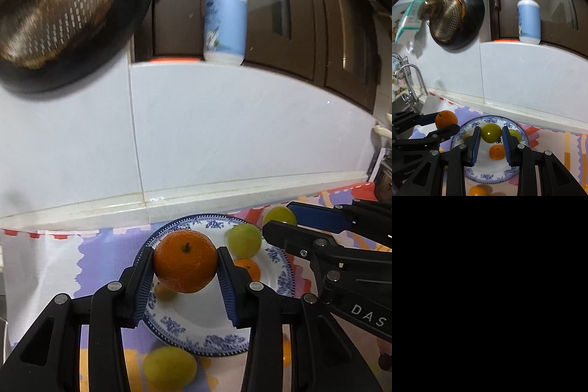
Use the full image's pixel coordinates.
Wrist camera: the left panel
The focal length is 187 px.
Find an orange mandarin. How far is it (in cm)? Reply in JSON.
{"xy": [186, 271], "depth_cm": 9.0}
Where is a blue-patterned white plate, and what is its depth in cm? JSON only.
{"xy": [211, 340], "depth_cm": 15.9}
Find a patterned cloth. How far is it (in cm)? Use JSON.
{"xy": [42, 271], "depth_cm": 21.9}
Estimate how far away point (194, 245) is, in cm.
9.8
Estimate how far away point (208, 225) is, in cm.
29.6
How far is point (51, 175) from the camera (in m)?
0.22
